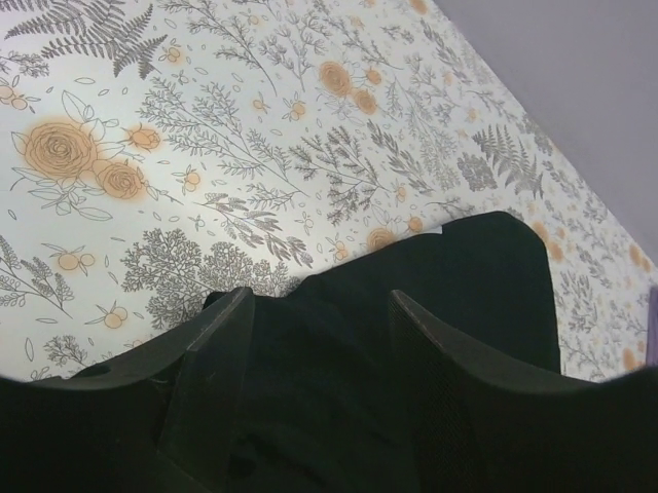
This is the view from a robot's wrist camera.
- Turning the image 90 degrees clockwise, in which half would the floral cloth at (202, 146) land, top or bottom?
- top
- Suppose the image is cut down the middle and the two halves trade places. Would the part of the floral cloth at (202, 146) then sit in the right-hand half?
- yes
